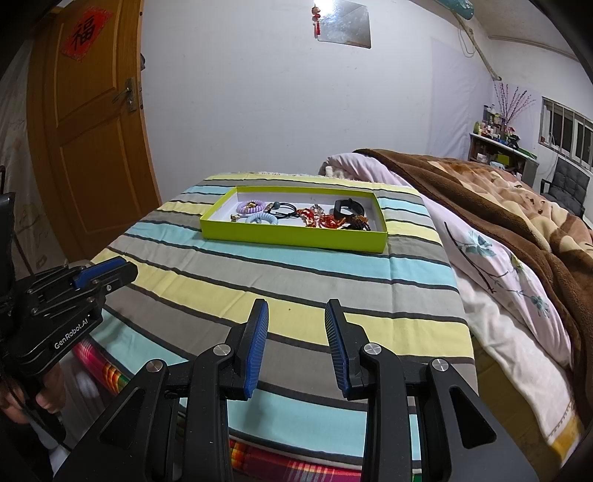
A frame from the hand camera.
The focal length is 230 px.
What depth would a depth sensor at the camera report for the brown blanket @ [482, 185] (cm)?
~66.9 cm

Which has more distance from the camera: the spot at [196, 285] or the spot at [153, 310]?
the spot at [196, 285]

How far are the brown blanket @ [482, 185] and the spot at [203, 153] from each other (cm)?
~151.3 cm

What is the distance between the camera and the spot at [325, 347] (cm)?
~19.6 cm

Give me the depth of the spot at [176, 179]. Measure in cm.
~131.5 cm

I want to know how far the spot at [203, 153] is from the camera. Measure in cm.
~127.1 cm

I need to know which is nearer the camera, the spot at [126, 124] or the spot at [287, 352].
the spot at [287, 352]

